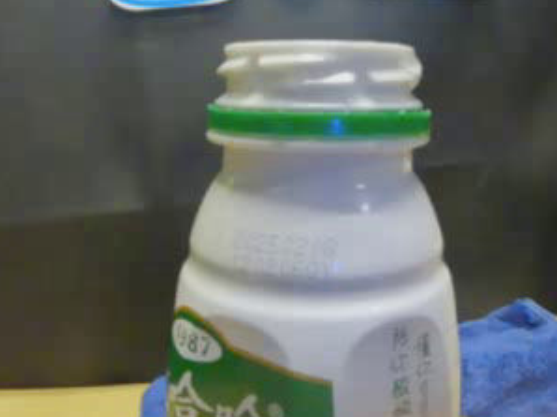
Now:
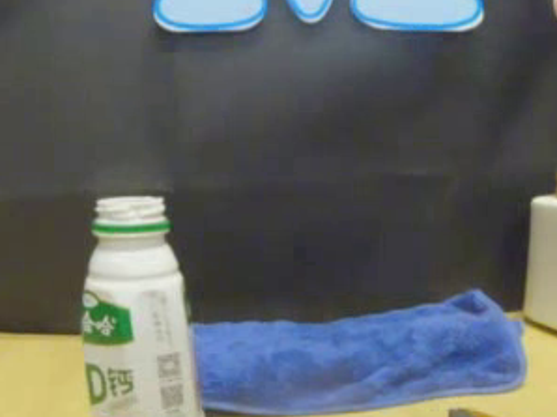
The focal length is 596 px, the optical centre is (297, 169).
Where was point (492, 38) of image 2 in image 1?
[512, 0]
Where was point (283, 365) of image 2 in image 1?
out of view
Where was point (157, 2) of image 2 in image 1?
out of view
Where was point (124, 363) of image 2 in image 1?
out of view
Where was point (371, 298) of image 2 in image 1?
hidden
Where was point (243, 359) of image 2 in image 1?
out of view
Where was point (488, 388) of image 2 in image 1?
out of view
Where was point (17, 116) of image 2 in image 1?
out of view
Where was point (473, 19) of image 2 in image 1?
out of view
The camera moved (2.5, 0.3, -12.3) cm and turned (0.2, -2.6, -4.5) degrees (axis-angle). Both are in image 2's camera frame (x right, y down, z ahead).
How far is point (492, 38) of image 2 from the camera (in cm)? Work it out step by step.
Match in image 1: (512, 0)
Lens distortion: too large to triangulate
Depth ≈ 66.6 cm
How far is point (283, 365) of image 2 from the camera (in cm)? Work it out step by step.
Match in image 1: out of view, so can't triangulate
Depth ≈ 48.6 cm
